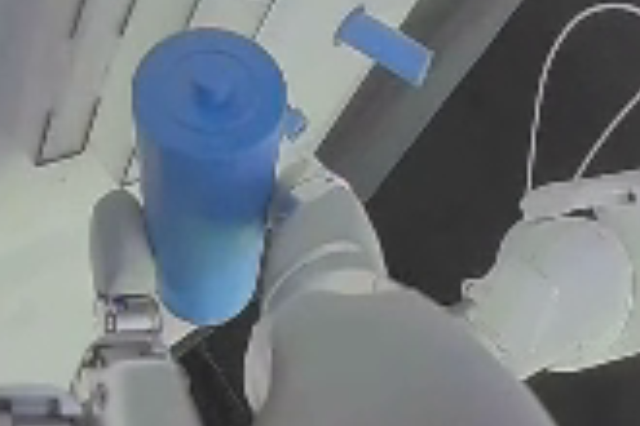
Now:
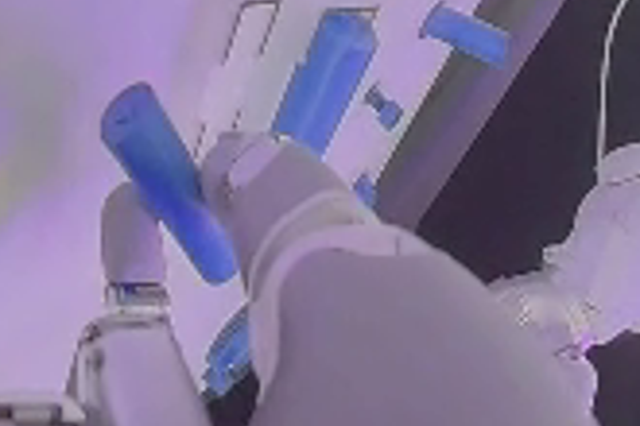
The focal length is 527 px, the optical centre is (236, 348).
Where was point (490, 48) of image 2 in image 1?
[413, 67]
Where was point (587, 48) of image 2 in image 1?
[521, 79]
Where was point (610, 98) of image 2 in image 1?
[541, 133]
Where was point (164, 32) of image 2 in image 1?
out of view
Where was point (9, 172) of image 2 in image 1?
out of view
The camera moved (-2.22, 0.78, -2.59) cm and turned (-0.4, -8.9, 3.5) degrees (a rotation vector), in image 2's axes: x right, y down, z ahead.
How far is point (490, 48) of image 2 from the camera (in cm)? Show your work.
In image 1: (413, 67)
Lens distortion: too large to triangulate
Estimated depth ≈ 23.8 cm
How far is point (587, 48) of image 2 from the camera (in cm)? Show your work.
In image 1: (521, 79)
Lens distortion: too large to triangulate
Estimated depth ≈ 60.0 cm
